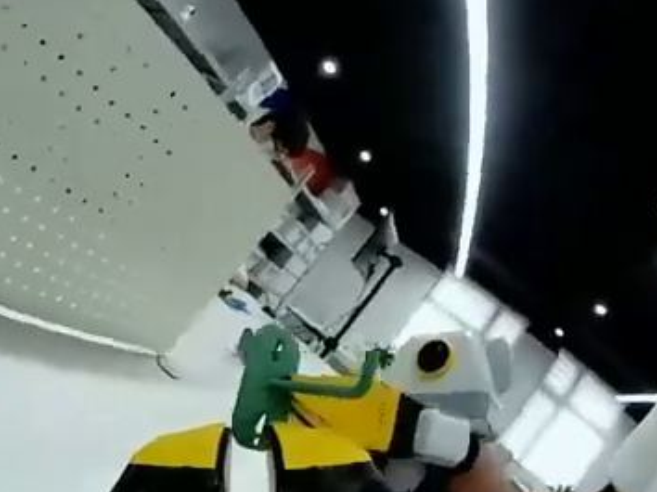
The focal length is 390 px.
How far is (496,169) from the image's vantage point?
3.512 m

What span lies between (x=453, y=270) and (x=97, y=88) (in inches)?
240.41

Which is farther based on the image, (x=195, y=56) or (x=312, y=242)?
(x=312, y=242)

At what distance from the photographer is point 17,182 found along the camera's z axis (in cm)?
29.0

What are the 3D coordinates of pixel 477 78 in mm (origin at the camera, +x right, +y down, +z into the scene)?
(925, -953, 2052)

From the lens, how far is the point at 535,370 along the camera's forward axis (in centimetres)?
506.5

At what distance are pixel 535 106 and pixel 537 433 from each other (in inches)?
172.97

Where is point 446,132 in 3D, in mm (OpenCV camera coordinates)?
(1178, -1067, 3585)

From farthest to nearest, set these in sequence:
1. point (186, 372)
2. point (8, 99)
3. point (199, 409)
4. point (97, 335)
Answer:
point (186, 372)
point (199, 409)
point (97, 335)
point (8, 99)

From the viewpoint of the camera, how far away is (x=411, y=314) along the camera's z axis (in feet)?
19.015

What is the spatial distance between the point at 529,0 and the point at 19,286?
104.53 inches

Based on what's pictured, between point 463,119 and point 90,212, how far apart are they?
11.250 ft

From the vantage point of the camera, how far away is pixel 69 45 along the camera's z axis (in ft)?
0.866

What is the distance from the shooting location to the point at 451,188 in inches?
173.57

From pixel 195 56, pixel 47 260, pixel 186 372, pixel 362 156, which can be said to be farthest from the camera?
pixel 362 156

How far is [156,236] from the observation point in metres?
0.479

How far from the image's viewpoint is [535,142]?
2.854 meters

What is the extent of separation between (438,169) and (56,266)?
4253mm

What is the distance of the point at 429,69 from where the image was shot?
2943mm

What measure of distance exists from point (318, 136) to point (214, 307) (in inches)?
158.23

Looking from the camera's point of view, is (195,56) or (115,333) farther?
(195,56)

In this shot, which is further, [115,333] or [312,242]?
[312,242]

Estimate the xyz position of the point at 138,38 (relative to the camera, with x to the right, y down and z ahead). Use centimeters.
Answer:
(-17.8, -20.9, 31.5)
